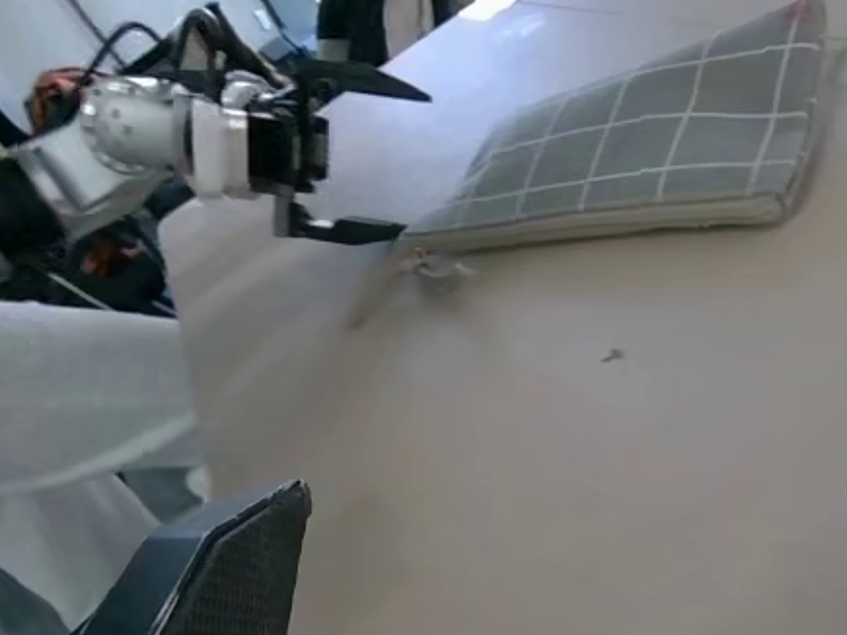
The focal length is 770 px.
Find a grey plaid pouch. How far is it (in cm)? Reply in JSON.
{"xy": [696, 139], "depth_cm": 34.9}
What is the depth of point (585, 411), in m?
0.287
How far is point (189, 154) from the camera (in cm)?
40.9
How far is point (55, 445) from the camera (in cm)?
77.8
